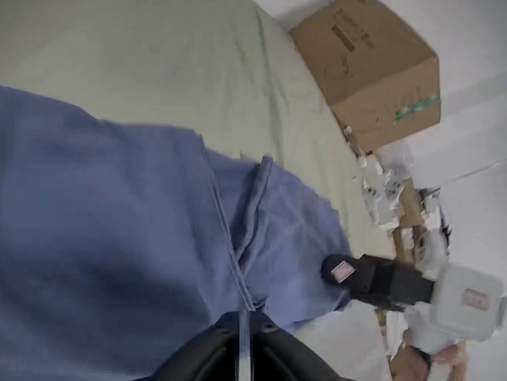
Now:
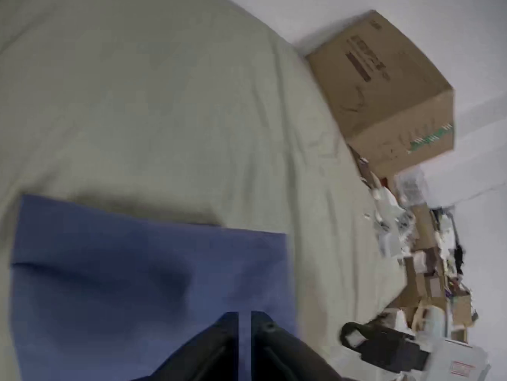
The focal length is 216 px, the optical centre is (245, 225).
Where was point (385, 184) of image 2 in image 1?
[371, 154]
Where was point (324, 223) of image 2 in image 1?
[311, 165]
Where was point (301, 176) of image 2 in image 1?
[284, 116]
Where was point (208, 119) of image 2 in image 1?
[185, 46]
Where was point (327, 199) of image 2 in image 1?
[313, 145]
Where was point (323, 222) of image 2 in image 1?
[310, 164]
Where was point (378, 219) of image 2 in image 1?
[365, 185]
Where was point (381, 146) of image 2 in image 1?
[366, 114]
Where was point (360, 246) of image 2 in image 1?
[350, 202]
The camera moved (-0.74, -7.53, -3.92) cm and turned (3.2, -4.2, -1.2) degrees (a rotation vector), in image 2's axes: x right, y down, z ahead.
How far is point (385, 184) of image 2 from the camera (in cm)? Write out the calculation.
Same point in image 1: (371, 154)
Lens distortion: too large to triangulate
Depth ≈ 104.9 cm
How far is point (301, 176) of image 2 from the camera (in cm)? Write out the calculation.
Same point in image 1: (284, 116)
Lens distortion: too large to triangulate
Depth ≈ 37.2 cm
